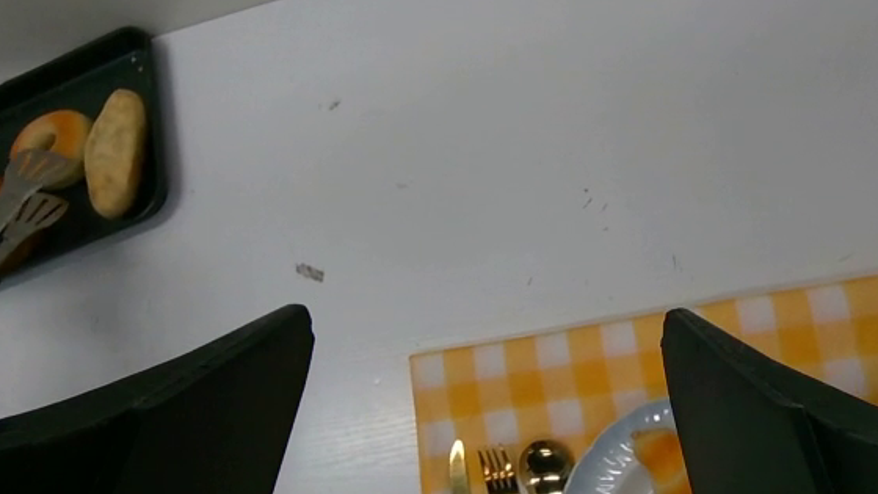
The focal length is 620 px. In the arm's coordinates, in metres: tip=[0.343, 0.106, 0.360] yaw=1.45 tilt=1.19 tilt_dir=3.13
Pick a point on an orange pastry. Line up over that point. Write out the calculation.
Orange pastry: at (656, 446)
Spot straight below the gripper: (627, 396)
Offset right in the picture ≈ 0.021 m
Offset up in the picture ≈ -0.034 m
Picture right, in the arm's axes = (cos(yaw), sin(yaw)) = (cos(1.45), sin(1.45)) = (0.121, 0.993)
Picture up, in the arm's axes = (-sin(yaw), cos(yaw)) = (-0.993, 0.121)
Move = offset right * picture right + offset up * picture up = 0.021 * (0.121, 0.993) + (-0.034) * (-0.993, 0.121) = (0.036, 0.017) m
Target = tip + move = (0.343, 0.106) + (0.036, 0.017) = (0.379, 0.123) m
Distance to move = sqrt(0.036^2 + 0.017^2) = 0.040 m
Lined up before the move (within 0.02 m)? 0.040 >= 0.02, so no
